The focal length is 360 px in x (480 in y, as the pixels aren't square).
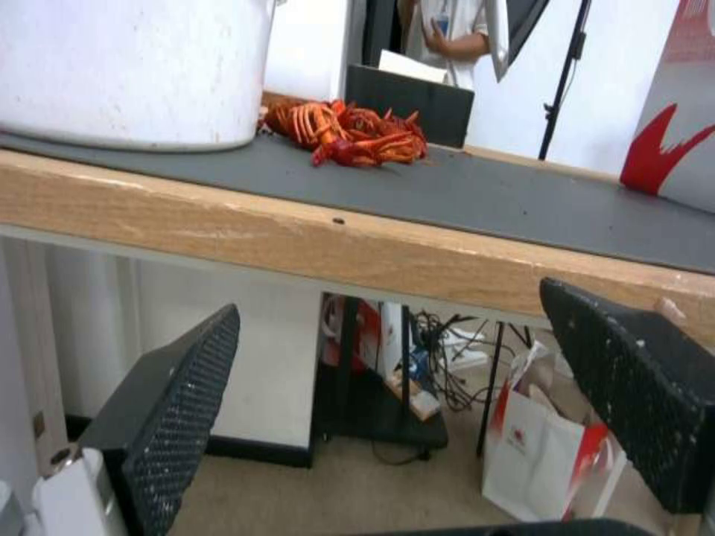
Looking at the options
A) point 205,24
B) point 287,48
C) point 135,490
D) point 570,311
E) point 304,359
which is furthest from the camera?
point 304,359

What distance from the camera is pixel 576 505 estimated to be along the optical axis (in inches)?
41.12

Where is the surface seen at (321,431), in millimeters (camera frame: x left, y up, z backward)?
(105, -360, -1113)

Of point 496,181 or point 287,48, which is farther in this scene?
point 287,48

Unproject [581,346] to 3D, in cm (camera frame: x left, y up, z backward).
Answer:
(-6.2, -1.5, -9.9)

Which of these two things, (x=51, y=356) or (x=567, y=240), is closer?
(x=567, y=240)

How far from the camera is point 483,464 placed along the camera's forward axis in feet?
3.567

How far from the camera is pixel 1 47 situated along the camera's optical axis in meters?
0.173

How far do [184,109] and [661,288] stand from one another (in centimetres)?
27.0

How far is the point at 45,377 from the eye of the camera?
82.0cm

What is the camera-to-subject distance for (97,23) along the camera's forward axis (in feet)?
0.573

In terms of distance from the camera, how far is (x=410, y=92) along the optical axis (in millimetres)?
629

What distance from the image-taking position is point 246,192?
0.185 m

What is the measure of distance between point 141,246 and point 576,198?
0.380 meters

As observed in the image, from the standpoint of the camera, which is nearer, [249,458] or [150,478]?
[150,478]

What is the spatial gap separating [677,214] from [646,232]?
0.192 m

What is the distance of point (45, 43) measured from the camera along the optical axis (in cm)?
17.3

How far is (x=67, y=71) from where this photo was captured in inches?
7.07

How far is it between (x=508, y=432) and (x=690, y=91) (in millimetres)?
745

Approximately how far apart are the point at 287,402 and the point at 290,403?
0.41 inches

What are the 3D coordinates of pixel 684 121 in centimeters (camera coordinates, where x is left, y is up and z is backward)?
(-45.6, 16.1, -48.9)

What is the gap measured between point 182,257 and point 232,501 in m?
0.932

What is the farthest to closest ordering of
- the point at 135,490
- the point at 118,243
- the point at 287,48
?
the point at 287,48, the point at 118,243, the point at 135,490
